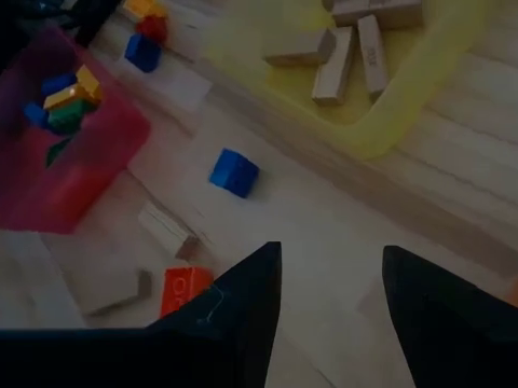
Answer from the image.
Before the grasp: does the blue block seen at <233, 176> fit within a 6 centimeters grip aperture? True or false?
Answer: True
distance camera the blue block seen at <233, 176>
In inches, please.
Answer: 11.5 inches
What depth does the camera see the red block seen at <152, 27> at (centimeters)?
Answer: 44.6 centimeters
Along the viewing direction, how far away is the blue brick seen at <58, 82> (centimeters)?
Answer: 46.9 centimeters
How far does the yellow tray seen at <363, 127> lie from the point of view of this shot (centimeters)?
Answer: 21.9 centimeters
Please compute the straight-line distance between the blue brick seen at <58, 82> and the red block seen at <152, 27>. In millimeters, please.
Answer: 153 millimeters
